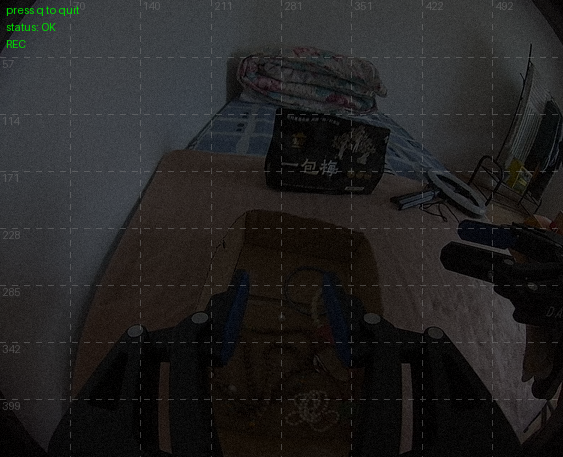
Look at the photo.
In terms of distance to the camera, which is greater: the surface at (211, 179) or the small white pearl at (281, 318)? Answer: surface at (211, 179)
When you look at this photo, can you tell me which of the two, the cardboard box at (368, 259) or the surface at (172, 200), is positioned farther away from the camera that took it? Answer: surface at (172, 200)
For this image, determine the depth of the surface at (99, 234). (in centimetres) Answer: 24.6
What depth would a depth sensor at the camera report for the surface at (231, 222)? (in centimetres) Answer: 34.1
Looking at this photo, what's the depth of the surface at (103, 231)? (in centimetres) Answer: 25.6
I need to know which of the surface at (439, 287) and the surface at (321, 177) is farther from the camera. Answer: surface at (321, 177)
